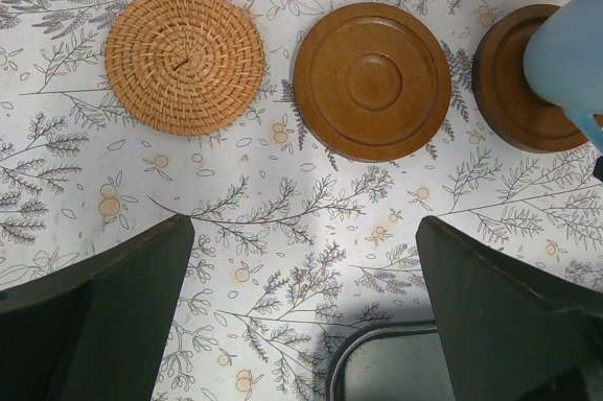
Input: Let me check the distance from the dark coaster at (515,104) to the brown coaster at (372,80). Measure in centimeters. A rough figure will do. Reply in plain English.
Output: Measured point to point, the dark coaster at (515,104) and the brown coaster at (372,80) are 11 cm apart.
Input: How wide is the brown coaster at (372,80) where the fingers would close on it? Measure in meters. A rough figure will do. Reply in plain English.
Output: The real width of the brown coaster at (372,80) is roughly 0.11 m.
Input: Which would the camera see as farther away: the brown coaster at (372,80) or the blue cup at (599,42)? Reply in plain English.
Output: Comparing the blue cup at (599,42) and the brown coaster at (372,80), the more distant object is the brown coaster.
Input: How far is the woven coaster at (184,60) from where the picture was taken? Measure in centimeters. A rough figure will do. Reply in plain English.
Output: Along the camera's viewing axis, the woven coaster at (184,60) is 26 cm out.
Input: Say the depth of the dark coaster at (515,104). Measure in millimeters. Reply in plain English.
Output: Looking through the camera, the dark coaster at (515,104) is about 288 mm away.
